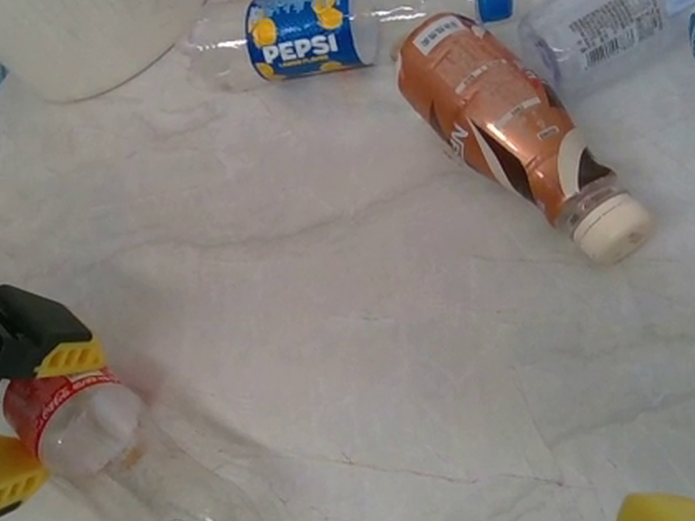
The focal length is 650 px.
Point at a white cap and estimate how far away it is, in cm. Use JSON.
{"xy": [619, 225], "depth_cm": 29.6}
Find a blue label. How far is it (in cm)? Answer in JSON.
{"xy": [300, 32], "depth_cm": 43.2}
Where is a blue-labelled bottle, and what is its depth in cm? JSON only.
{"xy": [343, 23], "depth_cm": 41.8}
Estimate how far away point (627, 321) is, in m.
0.302
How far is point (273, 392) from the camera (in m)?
0.362
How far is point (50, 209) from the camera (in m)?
0.537
